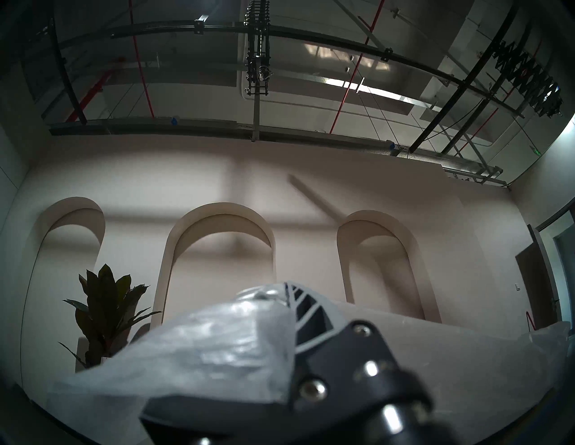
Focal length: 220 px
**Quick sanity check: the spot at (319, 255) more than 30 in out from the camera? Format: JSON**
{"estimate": true}

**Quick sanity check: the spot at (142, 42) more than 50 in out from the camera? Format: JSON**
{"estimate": true}

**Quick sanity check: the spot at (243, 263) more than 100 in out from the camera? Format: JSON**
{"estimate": false}

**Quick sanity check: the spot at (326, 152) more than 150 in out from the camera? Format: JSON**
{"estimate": false}

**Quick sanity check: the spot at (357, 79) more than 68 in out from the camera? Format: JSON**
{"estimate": true}

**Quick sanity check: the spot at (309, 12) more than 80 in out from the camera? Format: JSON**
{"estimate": true}

